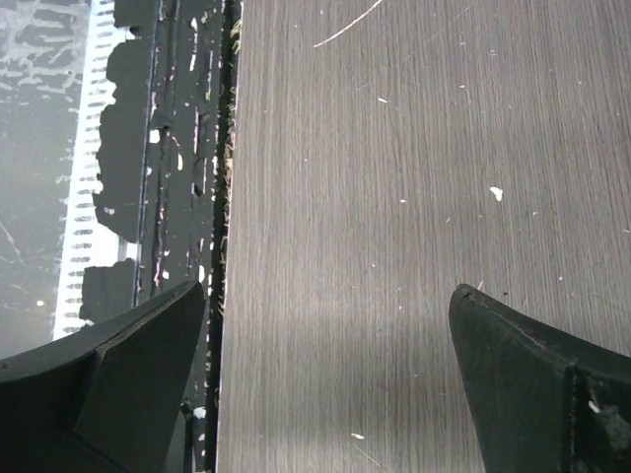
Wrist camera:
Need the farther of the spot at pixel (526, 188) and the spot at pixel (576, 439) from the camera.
My answer is the spot at pixel (526, 188).
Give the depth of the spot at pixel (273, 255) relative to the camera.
The camera is 30.7 cm from the spot at pixel (273, 255).
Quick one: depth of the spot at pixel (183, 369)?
Looks like 13.4 cm.
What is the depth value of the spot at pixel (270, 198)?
It's roughly 31.7 cm from the lens.
